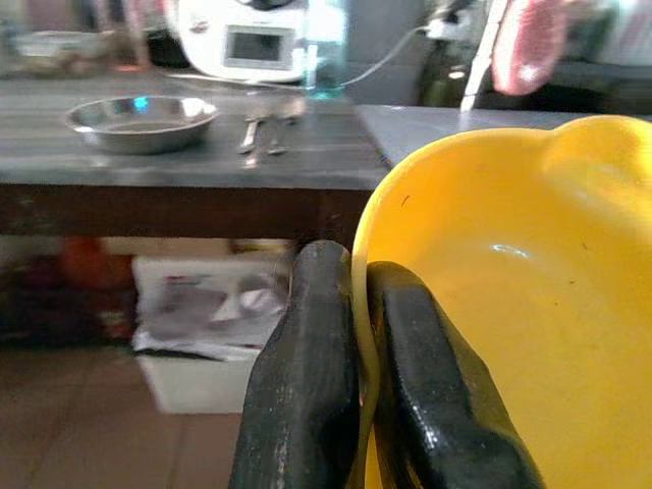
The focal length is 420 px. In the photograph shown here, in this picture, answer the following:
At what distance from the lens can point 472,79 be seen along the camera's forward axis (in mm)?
720

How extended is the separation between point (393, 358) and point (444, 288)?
0.08 m

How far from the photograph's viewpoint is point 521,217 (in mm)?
144

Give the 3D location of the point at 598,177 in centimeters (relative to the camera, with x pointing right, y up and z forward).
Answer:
(8.9, 2.2, 13.5)

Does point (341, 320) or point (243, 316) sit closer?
point (341, 320)

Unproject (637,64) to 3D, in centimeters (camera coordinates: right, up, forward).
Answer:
(54.4, 31.4, 72.3)

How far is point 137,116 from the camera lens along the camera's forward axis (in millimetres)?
501

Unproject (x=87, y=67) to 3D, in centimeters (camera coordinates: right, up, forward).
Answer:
(-45.1, 32.8, 76.9)

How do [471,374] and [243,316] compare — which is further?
[243,316]

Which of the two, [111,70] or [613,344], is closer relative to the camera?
[613,344]

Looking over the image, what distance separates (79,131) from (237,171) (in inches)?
6.46

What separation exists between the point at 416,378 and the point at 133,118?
532 millimetres

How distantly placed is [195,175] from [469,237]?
331mm

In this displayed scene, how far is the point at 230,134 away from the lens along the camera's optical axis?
1.651ft

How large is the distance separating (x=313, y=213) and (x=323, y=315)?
0.39 m

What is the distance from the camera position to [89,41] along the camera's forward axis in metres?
0.77

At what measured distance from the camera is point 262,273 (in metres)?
1.00

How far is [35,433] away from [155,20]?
94.7cm

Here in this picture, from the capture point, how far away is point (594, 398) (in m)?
0.13

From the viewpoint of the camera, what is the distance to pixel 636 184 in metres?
0.13

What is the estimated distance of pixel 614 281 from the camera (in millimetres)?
138

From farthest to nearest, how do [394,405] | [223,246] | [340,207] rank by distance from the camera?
[223,246]
[340,207]
[394,405]

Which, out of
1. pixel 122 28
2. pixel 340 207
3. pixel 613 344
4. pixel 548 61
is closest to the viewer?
pixel 613 344
